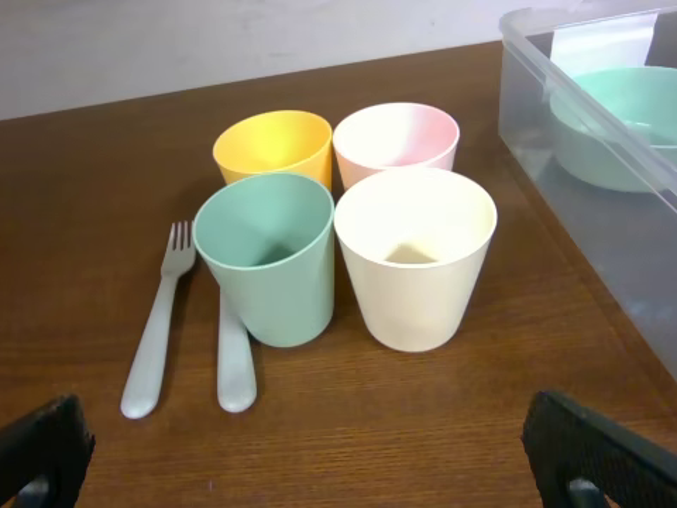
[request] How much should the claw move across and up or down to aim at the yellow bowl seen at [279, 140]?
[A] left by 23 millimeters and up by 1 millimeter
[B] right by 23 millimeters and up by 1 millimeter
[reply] A
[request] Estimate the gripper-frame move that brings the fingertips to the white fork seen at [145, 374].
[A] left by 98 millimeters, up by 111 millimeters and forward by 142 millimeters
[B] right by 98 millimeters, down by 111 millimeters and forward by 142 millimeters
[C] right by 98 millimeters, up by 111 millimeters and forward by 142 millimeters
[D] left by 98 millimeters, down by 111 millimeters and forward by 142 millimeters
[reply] D
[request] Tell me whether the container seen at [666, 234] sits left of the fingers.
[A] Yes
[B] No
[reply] B
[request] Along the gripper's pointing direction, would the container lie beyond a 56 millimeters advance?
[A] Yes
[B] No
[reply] A
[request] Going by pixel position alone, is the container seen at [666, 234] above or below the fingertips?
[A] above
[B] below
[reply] A
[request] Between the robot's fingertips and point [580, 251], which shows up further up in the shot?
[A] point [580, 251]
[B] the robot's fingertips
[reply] A
